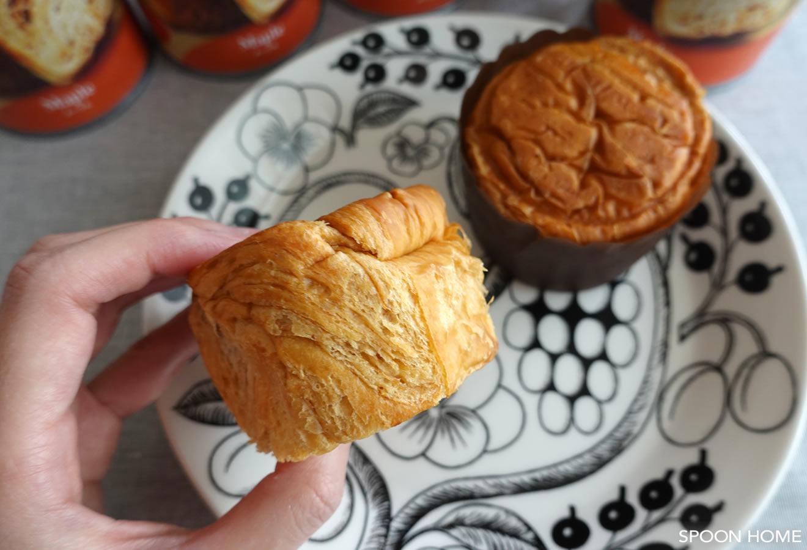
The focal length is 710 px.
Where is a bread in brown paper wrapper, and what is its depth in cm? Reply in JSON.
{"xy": [581, 155], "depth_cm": 20.8}
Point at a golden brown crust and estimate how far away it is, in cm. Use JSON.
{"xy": [343, 322], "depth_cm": 14.9}
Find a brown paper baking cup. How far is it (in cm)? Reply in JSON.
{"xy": [527, 237], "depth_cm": 21.0}
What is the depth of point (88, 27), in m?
0.224
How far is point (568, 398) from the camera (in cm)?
22.1
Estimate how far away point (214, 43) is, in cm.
24.4
